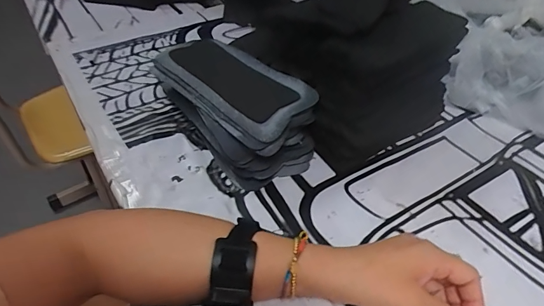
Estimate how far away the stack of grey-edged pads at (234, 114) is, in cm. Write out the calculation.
Endpoints: (200, 39), (298, 174)
Actual size: about 22.3 cm
Size in pixels = sqrt((298 - 200)^2 + (174 - 39)^2) = 167 px
Focal length: about 380 px
Depth = focal length * actual size / size in pixels = 380 * 22.3 / 167 = 50.7 cm
